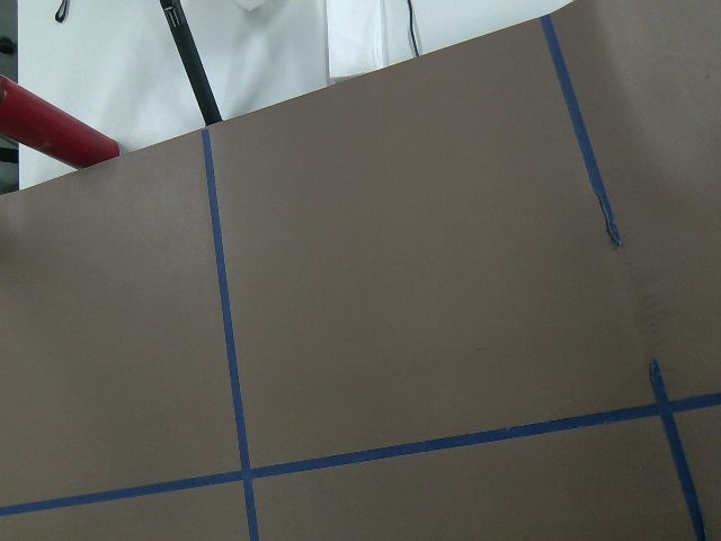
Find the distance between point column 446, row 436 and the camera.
49.6 centimeters.
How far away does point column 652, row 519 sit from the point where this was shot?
44.0 centimeters.
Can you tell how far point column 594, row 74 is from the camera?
51.5 centimeters.
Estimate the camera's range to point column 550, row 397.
47.7 centimeters.
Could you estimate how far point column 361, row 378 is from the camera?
52.7 centimeters.
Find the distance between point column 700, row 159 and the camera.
47.6 centimeters.
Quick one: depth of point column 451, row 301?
51.6 centimeters.
